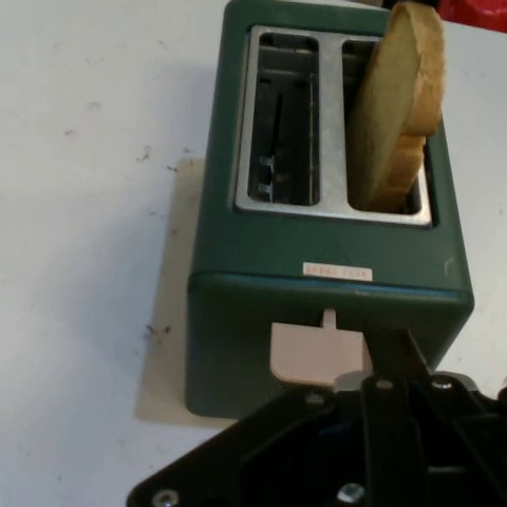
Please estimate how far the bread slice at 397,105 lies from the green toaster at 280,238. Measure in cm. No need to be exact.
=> 9 cm
